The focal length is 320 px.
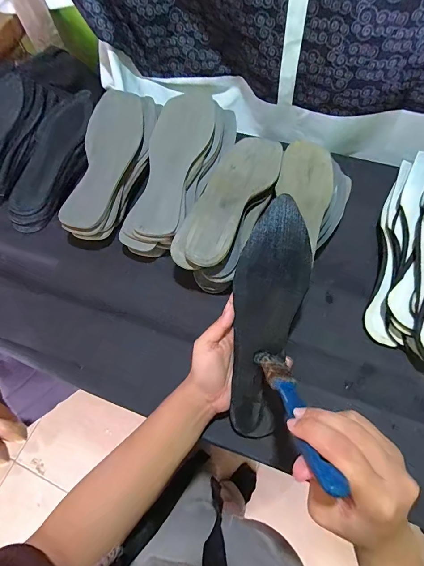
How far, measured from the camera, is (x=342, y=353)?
1.298 ft

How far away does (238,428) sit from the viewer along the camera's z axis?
1.159 ft

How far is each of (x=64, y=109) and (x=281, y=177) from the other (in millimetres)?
399

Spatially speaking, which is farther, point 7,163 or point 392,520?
point 7,163

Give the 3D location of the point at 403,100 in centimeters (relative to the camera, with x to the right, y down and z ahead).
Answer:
(35.7, -34.0, 60.3)

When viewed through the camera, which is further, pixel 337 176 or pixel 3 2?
pixel 3 2

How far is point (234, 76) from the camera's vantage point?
69.5cm

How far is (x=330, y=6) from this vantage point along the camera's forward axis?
1.620ft

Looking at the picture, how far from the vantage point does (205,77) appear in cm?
70.9

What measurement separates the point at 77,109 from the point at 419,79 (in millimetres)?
599

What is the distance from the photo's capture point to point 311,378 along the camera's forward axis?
38.4cm

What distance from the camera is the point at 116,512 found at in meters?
0.321

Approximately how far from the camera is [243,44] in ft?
1.923

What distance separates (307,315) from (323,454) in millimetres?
219

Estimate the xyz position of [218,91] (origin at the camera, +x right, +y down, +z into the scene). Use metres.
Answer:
(0.016, -0.432, 0.728)

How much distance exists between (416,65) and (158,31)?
47.8 centimetres

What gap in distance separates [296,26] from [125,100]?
1.007ft

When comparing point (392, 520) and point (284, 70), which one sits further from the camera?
point (284, 70)

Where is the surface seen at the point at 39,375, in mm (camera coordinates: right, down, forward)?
(-421, 226, 785)

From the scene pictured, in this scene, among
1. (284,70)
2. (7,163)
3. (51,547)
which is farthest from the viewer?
(284,70)

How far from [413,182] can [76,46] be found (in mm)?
906

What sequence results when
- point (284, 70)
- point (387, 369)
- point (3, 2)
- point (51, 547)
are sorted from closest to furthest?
1. point (51, 547)
2. point (387, 369)
3. point (284, 70)
4. point (3, 2)

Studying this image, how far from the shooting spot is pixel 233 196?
0.426 metres
